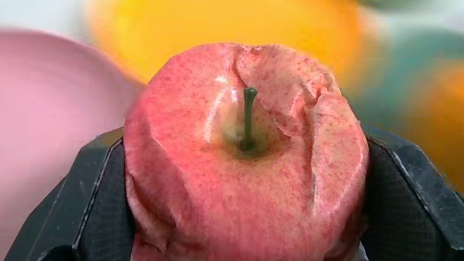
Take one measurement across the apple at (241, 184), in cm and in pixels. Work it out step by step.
Real size ≈ 4.9 cm
Edge pixels: (127, 184), (363, 184)
Apparent size = 363 - 127 = 236 px
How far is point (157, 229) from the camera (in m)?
0.07
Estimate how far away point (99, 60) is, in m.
0.22
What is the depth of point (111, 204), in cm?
7.0
